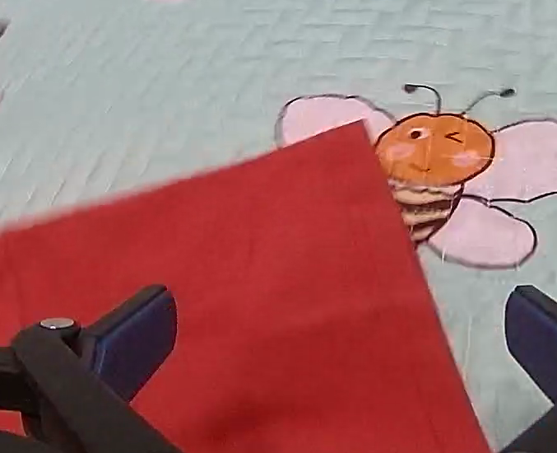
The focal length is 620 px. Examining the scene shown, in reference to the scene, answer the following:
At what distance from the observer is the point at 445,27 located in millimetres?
309

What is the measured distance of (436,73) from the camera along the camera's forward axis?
0.289m

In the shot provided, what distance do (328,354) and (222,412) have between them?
0.041m

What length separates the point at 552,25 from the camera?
29.0 centimetres

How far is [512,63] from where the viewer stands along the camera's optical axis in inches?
11.07

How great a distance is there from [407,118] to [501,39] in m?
0.074

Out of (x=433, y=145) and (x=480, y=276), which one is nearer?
(x=480, y=276)

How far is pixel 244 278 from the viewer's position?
0.756ft

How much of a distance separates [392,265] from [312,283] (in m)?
0.030

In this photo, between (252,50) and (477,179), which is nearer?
(477,179)

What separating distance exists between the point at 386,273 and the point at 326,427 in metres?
0.061

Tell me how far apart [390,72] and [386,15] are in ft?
0.168

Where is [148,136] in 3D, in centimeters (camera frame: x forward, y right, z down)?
(31.0, -6.8, -4.5)

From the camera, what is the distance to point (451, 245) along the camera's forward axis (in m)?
0.231

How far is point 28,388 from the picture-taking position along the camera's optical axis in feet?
0.295

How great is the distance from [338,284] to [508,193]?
0.082m

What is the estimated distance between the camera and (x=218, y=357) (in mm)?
211

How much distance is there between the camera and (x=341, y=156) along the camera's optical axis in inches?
10.28

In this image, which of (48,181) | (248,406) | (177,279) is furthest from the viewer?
(48,181)

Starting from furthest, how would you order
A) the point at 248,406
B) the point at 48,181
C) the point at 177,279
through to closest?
1. the point at 48,181
2. the point at 177,279
3. the point at 248,406

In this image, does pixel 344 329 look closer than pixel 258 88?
Yes

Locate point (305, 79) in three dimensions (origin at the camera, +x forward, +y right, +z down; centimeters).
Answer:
(30.8, 1.4, -7.5)

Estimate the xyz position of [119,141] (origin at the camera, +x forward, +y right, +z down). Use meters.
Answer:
(0.312, -0.084, -0.043)
